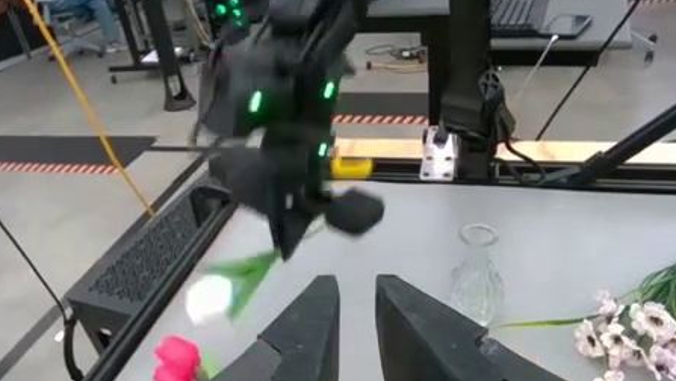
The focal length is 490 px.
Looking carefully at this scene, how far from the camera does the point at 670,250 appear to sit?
60.4 centimetres

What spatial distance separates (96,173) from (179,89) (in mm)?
1149

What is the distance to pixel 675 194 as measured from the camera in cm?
69.9

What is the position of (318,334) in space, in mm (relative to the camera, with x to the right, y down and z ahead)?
(-3, 23, 75)

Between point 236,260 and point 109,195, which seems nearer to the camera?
point 236,260

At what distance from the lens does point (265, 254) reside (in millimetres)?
659

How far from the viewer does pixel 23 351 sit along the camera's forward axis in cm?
173.9

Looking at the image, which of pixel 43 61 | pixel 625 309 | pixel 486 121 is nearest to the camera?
pixel 625 309

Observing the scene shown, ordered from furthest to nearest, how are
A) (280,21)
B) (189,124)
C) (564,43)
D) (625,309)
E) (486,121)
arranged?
(189,124)
(564,43)
(486,121)
(625,309)
(280,21)

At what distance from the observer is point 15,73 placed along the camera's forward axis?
16.862 ft

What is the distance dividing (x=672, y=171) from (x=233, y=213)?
0.65 metres

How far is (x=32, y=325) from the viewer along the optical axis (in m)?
1.86

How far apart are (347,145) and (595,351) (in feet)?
1.85

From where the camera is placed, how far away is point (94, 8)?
15.711 ft

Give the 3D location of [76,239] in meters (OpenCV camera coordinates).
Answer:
(-1.304, 0.244, 2.346)

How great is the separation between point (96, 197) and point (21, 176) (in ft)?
2.42

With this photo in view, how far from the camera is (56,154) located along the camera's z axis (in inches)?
127.52

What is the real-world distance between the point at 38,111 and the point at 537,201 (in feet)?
14.59

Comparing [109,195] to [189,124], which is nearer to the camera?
[109,195]

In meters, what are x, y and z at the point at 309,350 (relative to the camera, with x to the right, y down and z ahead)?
(-0.004, 0.023, 0.070)

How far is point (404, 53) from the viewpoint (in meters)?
4.30

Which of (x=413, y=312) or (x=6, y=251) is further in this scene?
(x=6, y=251)

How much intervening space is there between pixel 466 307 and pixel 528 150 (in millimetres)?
421
